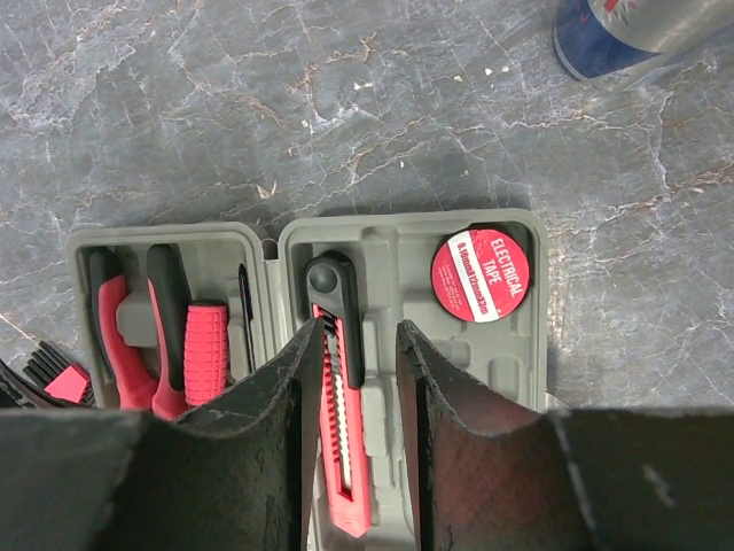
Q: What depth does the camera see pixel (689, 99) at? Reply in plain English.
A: Pixel (689, 99) appears at a camera distance of 18.3 centimeters.
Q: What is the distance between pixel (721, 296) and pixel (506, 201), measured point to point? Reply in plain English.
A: The vector from pixel (721, 296) to pixel (506, 201) has a length of 10.1 centimeters.
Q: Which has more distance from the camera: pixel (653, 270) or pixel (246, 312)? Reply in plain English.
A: Of the two, pixel (246, 312) and pixel (653, 270), the farther is pixel (246, 312).
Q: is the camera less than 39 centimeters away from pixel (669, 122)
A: Yes
